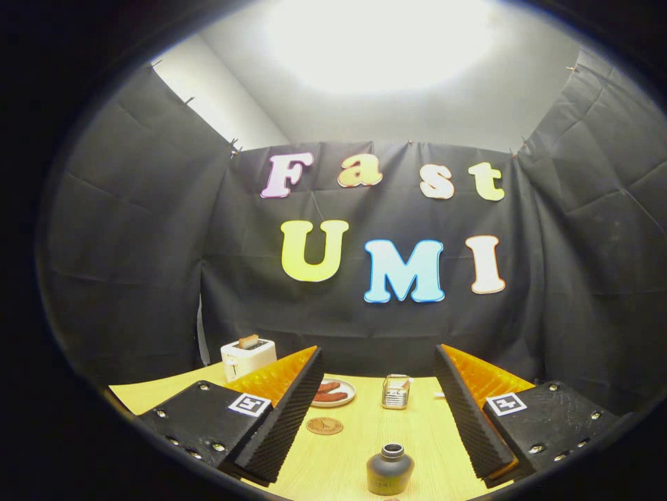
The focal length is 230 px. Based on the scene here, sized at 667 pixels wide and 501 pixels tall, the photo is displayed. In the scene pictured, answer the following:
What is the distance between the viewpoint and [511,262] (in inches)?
29.32

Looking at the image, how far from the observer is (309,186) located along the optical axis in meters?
1.22

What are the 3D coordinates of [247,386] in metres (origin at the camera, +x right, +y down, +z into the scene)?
(-0.049, 0.077, 0.090)

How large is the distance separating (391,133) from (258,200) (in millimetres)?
2131

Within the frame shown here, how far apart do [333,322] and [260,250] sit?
568mm

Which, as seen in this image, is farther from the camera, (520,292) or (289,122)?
(289,122)

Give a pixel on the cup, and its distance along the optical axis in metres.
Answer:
[396, 391], 0.486 metres

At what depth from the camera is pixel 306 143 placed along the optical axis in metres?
1.38

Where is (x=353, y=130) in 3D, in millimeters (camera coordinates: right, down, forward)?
(174, -1824, 2630)

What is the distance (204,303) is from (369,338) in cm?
99.8

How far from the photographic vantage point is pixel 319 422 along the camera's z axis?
427mm

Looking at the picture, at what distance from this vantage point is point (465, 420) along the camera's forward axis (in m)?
0.06

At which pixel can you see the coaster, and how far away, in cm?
[324, 426], 40.5 cm

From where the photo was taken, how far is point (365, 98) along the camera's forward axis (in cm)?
210.4

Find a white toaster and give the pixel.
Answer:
(247, 357)

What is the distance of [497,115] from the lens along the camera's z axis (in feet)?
5.22

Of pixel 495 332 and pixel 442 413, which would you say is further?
pixel 495 332

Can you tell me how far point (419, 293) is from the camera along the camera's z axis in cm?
83.7

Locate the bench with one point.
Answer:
(353, 466)

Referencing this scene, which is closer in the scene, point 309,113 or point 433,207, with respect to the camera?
point 433,207

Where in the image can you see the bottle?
[390, 470]

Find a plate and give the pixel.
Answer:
(350, 392)

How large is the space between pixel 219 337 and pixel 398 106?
2.98m
